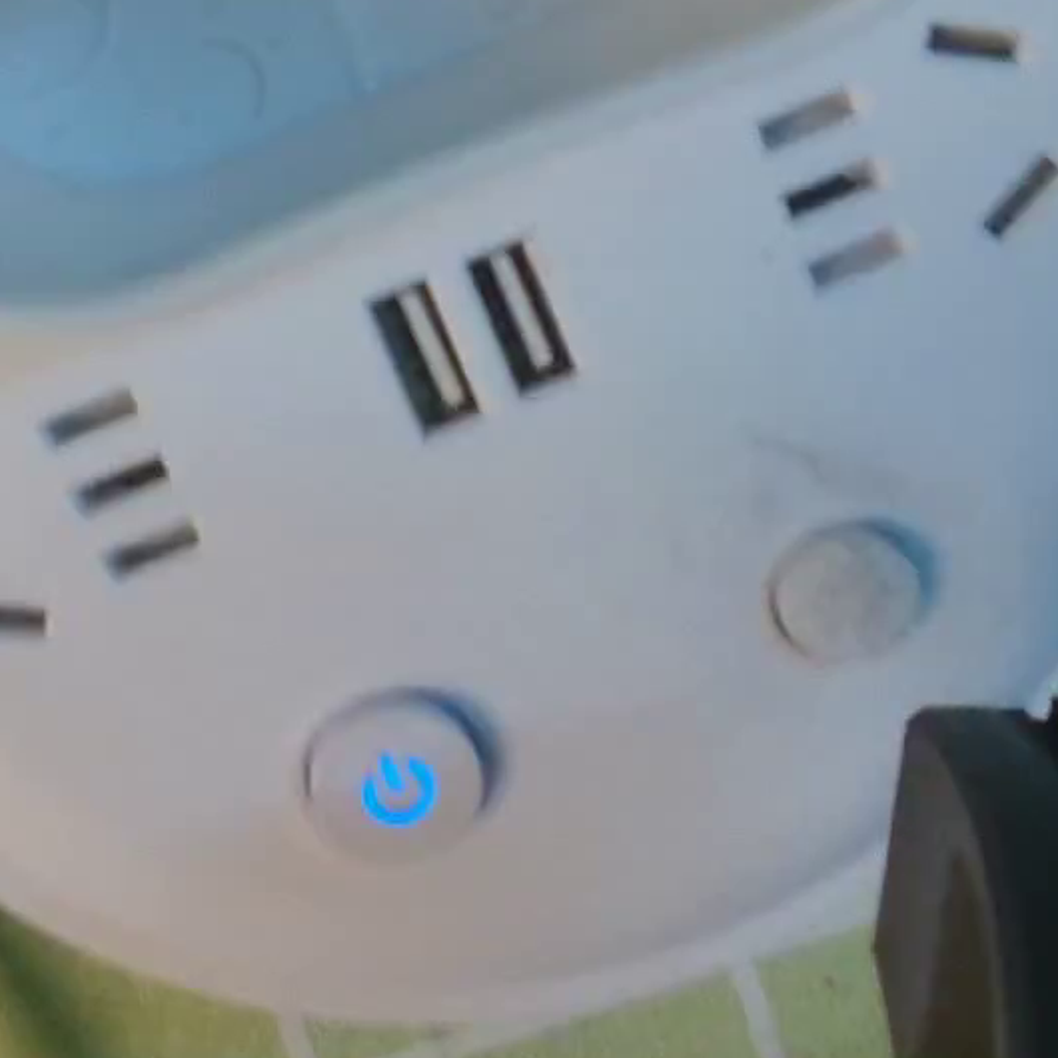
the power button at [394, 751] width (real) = 15 millimetres
